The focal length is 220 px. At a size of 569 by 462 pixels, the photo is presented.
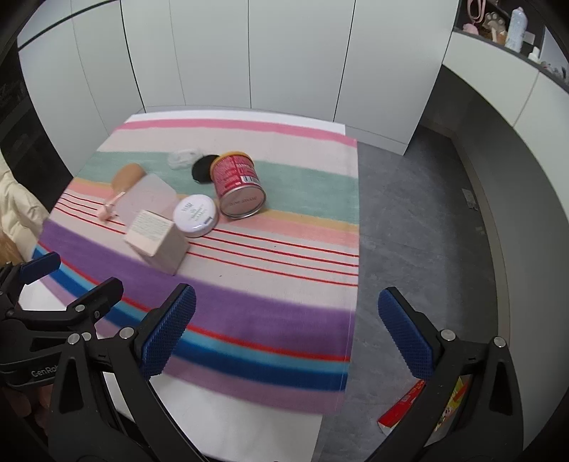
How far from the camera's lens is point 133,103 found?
1109 millimetres

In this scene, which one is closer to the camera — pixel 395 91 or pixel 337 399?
pixel 337 399

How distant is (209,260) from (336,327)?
6.04 inches

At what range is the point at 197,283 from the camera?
0.218 meters

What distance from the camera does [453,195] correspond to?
3.135ft

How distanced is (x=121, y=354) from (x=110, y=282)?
0.092m

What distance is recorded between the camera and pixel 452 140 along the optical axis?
4.257ft

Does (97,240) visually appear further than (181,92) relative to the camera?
No

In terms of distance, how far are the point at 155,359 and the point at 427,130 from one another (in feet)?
6.123

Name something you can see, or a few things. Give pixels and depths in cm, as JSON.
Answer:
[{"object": "can", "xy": [239, 185], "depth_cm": 22.5}]

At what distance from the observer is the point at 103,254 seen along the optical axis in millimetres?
223

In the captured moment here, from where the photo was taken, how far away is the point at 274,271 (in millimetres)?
231

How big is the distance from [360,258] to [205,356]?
0.670m

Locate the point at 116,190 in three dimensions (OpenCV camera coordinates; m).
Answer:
(-0.276, -0.054, 0.277)

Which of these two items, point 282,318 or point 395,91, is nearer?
point 282,318

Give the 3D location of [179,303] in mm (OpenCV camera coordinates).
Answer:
(-49, 37, 89)

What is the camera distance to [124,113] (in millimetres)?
1074

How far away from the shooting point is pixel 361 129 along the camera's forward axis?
1056 millimetres
